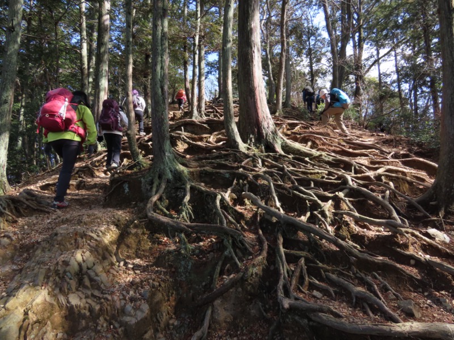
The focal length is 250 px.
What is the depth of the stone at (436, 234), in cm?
336.3
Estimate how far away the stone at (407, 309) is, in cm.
253.1
